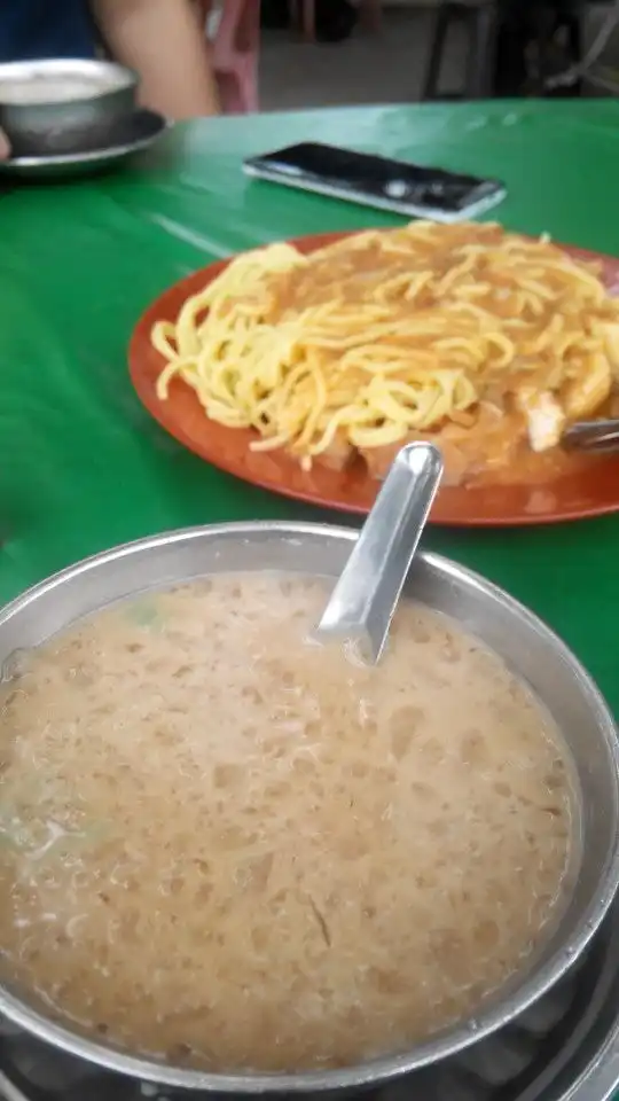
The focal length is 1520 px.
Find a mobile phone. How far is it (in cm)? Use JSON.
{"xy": [378, 182], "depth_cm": 73.8}
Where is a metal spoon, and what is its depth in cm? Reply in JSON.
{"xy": [384, 553], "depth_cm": 46.5}
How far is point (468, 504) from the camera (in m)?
0.52
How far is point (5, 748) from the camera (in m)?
0.44
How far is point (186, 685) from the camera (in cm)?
46.0
